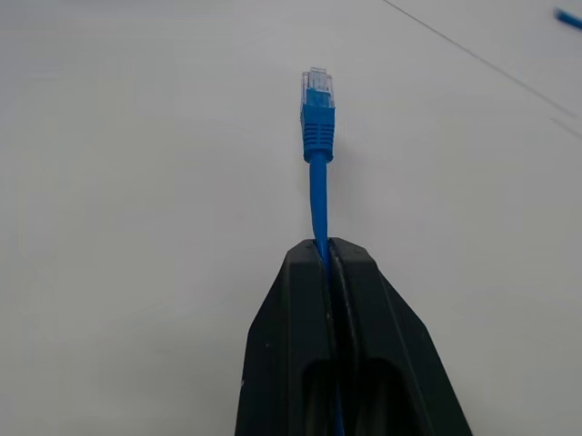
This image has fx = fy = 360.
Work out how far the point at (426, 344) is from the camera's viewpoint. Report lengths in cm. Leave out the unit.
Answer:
6.2
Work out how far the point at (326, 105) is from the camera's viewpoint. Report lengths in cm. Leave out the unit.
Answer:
12.9
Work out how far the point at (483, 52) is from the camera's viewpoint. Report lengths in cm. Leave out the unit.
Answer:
24.4
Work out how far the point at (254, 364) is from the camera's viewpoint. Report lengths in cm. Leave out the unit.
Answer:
6.0
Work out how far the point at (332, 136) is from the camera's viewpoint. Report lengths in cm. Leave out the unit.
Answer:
12.4
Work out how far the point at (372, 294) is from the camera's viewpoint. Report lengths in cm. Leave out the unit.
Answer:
6.8
